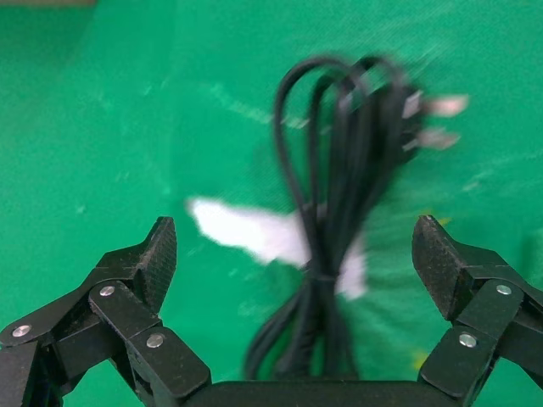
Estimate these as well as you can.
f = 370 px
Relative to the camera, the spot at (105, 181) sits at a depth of 10 in.
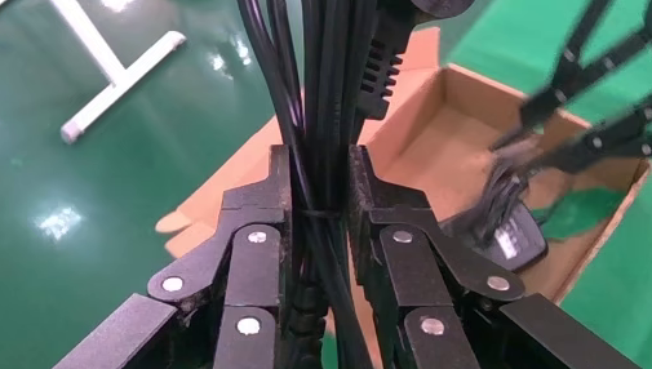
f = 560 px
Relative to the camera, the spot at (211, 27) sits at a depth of 71 in.
